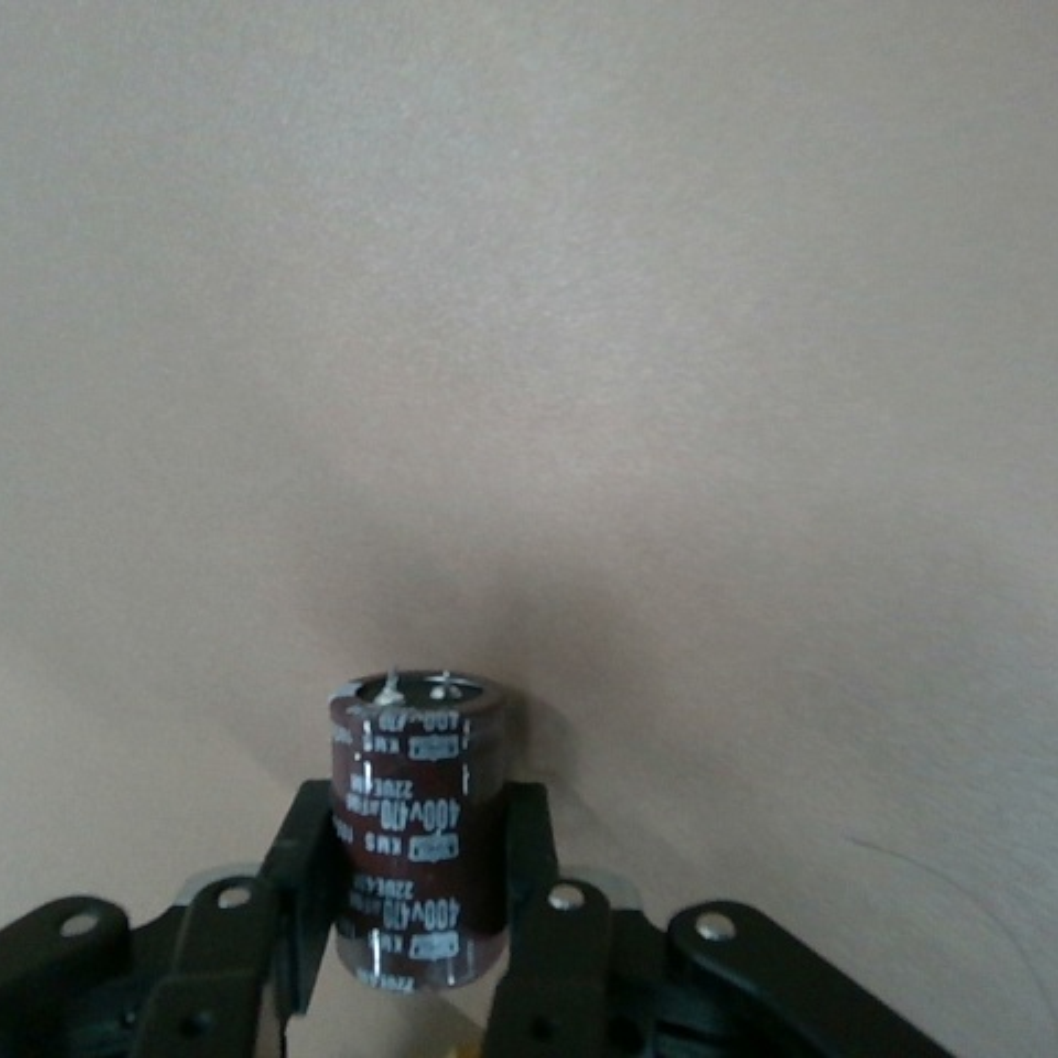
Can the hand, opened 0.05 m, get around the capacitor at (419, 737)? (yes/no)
Yes
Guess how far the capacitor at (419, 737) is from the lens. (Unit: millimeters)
It's about 133 mm away.
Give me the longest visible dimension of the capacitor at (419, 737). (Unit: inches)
I make the capacitor at (419, 737) about 2 in.
